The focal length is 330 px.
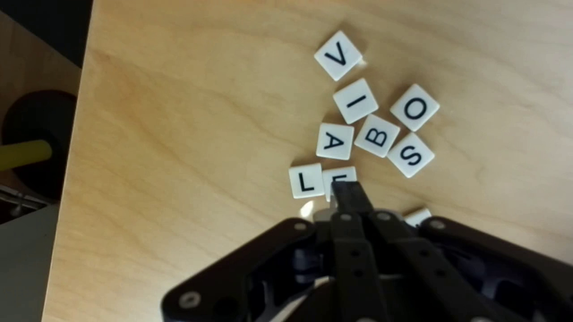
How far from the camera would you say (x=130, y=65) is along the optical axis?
7.40 inches

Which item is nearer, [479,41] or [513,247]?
[513,247]

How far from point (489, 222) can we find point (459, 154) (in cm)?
4.4

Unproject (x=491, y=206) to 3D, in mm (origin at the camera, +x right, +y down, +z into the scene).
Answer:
(113, 24, 184)

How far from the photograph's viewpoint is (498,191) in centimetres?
18.1

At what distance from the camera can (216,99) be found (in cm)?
18.7

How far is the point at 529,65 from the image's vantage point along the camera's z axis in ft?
0.544

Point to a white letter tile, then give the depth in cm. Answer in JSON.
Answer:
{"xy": [339, 173], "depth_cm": 18.4}

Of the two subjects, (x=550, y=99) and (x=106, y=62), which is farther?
(x=106, y=62)

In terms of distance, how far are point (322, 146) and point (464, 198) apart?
8.6 cm

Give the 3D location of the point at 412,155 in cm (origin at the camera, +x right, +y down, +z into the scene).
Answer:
(6.7, -0.4, 17.8)

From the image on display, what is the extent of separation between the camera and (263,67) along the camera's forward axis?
18.0cm

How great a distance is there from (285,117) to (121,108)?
9.8cm

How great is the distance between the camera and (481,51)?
6.57 inches

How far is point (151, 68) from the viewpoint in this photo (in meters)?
0.187

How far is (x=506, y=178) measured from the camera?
17.9cm

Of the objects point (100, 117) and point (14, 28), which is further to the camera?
point (14, 28)

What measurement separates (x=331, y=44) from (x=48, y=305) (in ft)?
0.869
